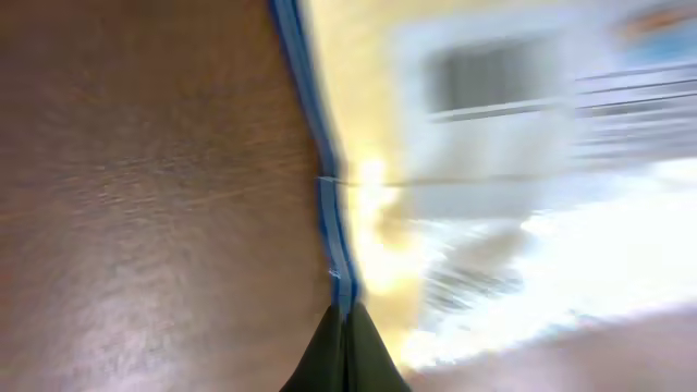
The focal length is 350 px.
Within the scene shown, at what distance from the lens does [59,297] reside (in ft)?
0.424

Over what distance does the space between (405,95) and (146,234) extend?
0.102 meters

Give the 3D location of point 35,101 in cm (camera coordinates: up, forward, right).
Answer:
(2.8, 10.5, -9.4)

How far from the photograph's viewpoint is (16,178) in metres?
0.112

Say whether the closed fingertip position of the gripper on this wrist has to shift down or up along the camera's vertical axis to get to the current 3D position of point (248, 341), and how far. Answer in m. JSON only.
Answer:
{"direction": "down", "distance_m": 0.026}

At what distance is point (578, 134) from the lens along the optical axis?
127 mm

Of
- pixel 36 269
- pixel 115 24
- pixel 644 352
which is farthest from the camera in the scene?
pixel 644 352

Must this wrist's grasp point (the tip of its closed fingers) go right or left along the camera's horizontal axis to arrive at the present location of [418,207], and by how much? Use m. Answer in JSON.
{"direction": "right", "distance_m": 0.027}

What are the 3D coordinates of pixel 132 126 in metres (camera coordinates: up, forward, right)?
(0.022, 0.110, -0.068)

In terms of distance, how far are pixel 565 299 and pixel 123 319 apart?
184 mm

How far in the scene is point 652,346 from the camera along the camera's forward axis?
0.172 m

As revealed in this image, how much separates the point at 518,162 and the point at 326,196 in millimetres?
71

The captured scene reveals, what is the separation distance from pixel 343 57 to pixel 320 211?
0.053m

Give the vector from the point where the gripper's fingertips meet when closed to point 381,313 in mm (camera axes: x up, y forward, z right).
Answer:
(-14, 51, 14)

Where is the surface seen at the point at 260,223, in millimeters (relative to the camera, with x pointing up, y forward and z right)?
(-10, 127, -32)

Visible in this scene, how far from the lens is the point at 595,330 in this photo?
164 millimetres

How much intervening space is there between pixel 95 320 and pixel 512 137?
170 millimetres

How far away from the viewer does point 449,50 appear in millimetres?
112

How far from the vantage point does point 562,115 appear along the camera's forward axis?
124 mm

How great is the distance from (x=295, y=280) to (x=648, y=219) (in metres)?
0.145

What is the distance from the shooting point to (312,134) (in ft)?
0.385

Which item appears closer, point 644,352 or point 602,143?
point 602,143

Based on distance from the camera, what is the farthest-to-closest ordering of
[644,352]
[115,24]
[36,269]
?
[644,352], [36,269], [115,24]

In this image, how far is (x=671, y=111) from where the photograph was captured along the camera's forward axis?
127 mm

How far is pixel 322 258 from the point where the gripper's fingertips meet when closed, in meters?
0.042

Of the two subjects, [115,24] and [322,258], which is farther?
[322,258]

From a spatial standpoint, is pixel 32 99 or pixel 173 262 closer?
pixel 32 99
